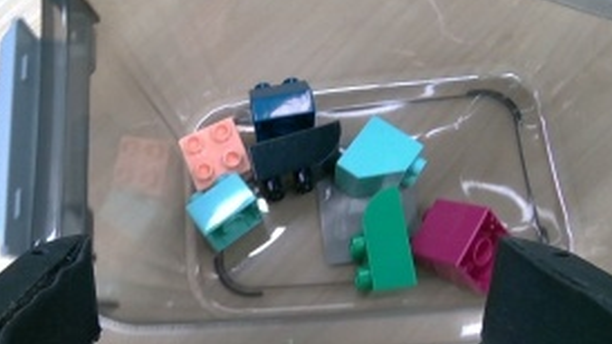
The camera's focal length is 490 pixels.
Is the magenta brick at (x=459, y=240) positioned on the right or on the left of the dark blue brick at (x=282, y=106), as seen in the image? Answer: Right.
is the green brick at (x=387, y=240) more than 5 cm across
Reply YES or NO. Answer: NO.
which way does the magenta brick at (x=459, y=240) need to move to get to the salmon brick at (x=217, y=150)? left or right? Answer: Left.
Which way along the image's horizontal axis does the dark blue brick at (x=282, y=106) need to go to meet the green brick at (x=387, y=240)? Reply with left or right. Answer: Right.
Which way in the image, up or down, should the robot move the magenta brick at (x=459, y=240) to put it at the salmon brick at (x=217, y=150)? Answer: Up.
